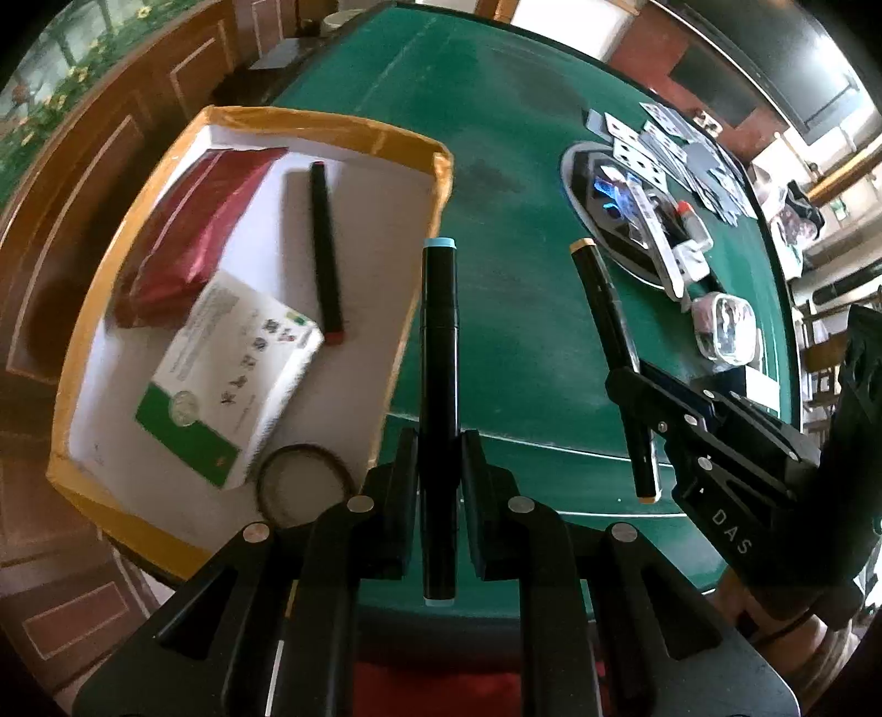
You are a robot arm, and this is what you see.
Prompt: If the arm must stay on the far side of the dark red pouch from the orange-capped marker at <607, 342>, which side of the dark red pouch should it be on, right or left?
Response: left

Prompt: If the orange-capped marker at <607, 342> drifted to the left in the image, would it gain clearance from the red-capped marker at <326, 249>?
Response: no

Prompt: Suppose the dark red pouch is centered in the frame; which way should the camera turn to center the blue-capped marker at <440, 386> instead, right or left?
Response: right

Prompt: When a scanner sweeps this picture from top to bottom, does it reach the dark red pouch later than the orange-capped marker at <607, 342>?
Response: no

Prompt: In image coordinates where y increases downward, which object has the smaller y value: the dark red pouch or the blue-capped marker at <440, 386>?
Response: the dark red pouch

